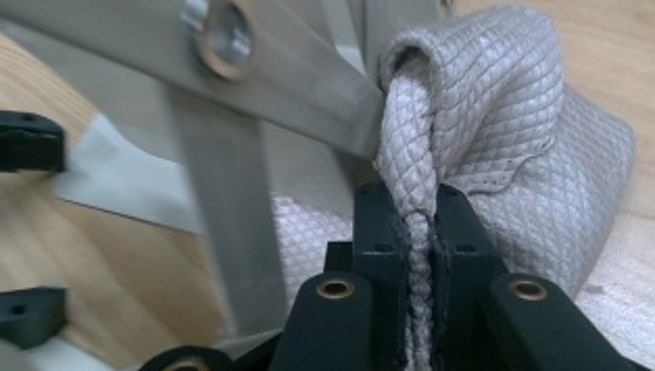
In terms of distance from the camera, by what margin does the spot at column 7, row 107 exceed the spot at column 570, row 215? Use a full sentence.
The front-to-back separation from the spot at column 570, row 215 back to the spot at column 7, row 107 is 117 mm.

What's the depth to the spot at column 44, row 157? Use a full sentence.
Looking through the camera, the spot at column 44, row 157 is about 171 mm away.

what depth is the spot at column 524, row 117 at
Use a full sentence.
Measured from the camera, the spot at column 524, row 117 is 103 mm away.

